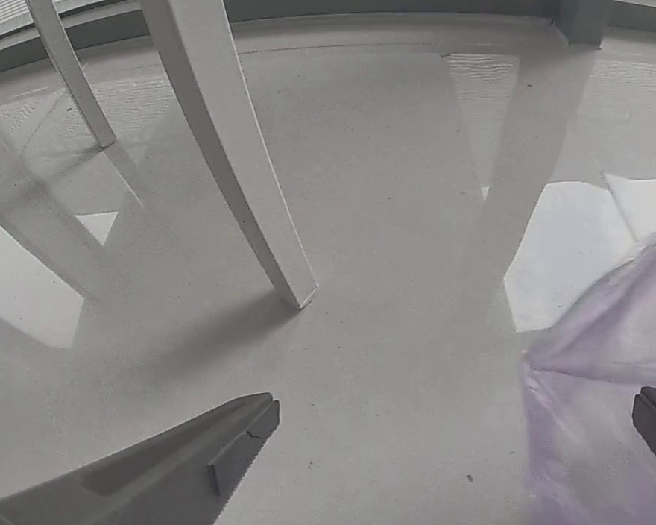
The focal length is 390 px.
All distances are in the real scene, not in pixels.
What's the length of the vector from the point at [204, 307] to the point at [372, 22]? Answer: About 51.3 centimeters
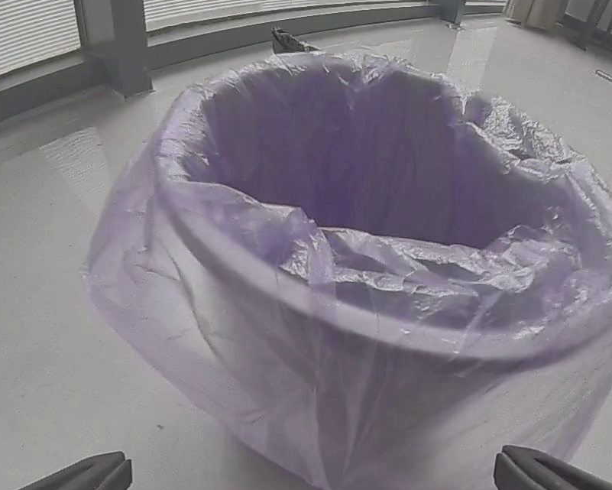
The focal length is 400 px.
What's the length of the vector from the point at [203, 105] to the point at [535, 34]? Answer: About 213.4 centimeters
